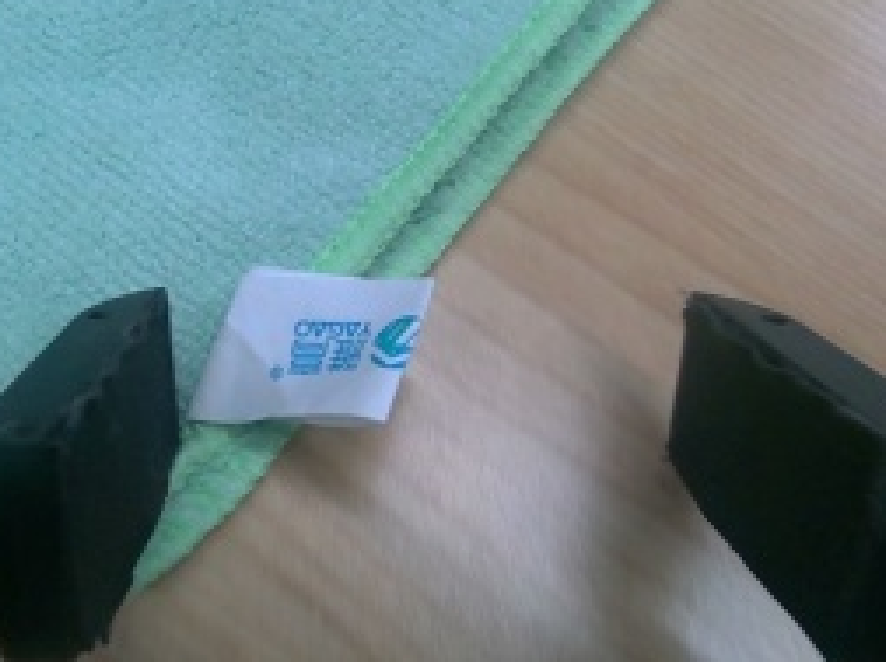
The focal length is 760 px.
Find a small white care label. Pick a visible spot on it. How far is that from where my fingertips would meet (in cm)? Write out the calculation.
Where the fingertips would meet: pixel (419, 341), depth ≈ 11.2 cm
Small white care label: pixel (316, 341), depth ≈ 9.0 cm
Forward = object depth - fingertip depth = 9.0 - 11.2 = -2.2 cm
Right of the fingertips ≈ -1.4 cm
Down from the fingertips ≈ -0.1 cm
Distance = √(forward² + right² + down²) = √((-2.2)² + (-1.4)² + (-0.1)²) = 2.6 cm
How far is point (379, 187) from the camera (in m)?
0.12
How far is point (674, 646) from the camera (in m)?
0.10
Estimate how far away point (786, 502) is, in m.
0.07
